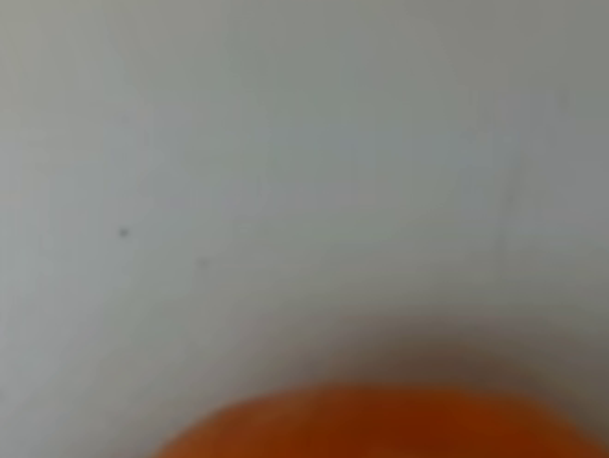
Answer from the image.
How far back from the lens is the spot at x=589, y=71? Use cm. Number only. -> 13.7
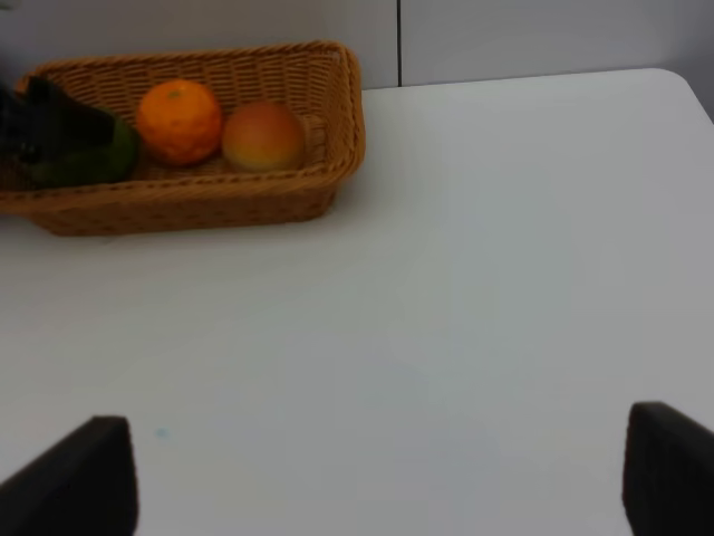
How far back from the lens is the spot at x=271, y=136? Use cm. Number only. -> 54.2
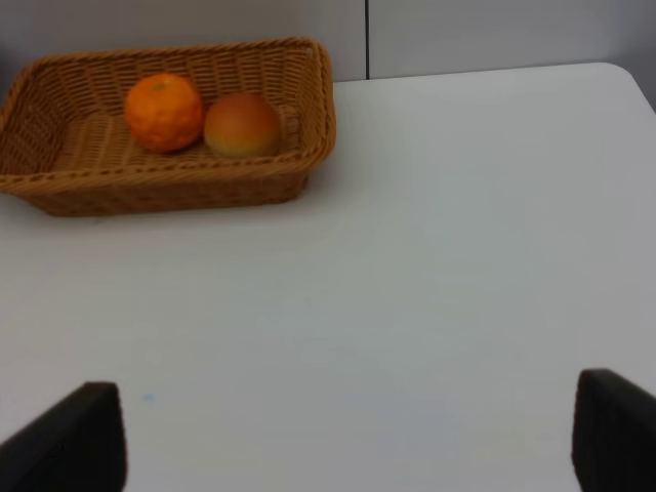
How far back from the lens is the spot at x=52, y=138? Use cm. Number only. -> 60.7
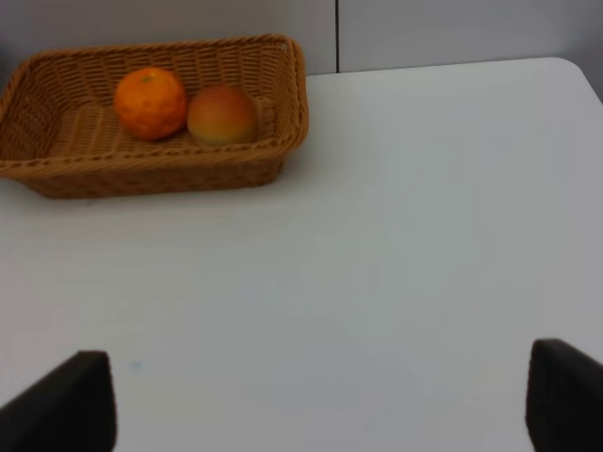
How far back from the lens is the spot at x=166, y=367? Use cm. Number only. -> 42.7
